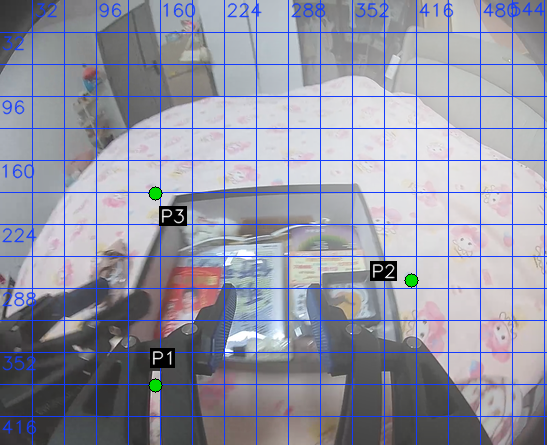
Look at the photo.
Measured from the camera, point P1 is 22.1 cm away.
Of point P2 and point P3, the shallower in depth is point P2.
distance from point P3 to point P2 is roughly 61.4 cm
